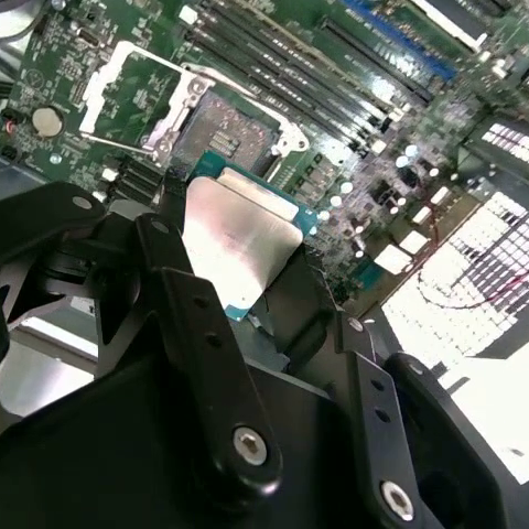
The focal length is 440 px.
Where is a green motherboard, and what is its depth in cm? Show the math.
Pixel: (347, 101)
Endpoints: (0, 149), (457, 149)
Size in the image = 457 - 0 = 457 px
Real size ~ 32.6 cm
Depth = focal length * real size / size in the image = 440 * 32.6 / 457 = 31.4 cm
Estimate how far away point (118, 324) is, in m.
0.10
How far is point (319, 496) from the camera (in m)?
0.07
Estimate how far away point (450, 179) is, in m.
0.31
